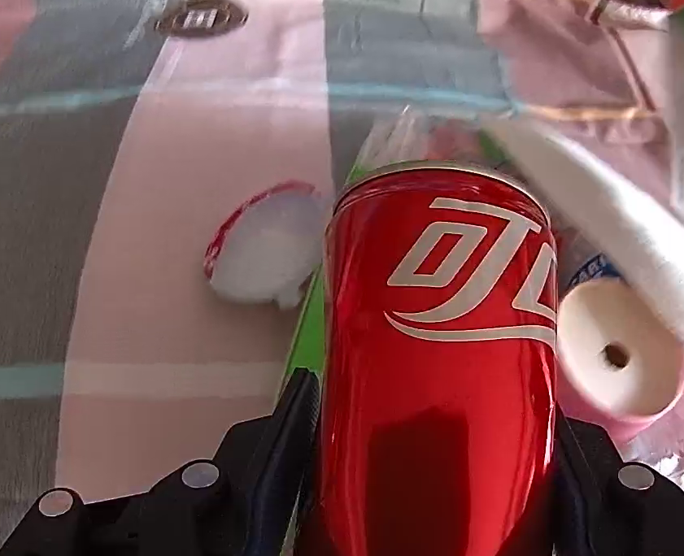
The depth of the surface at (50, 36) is 353 millimeters.
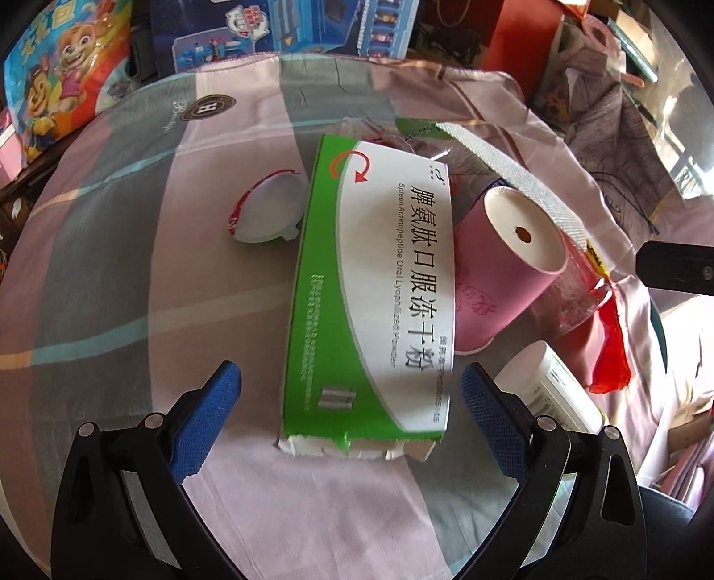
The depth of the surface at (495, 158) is 162 millimeters.
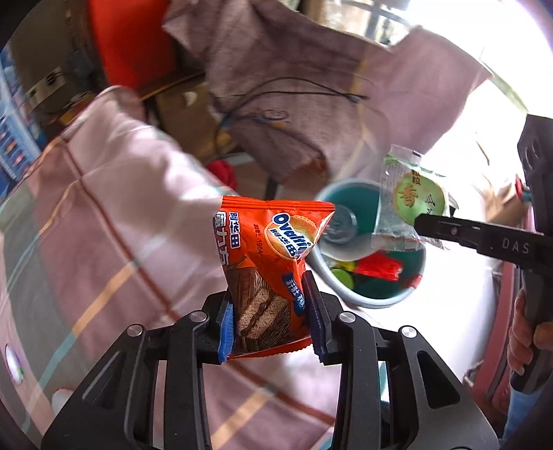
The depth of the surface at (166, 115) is 473 millimeters.
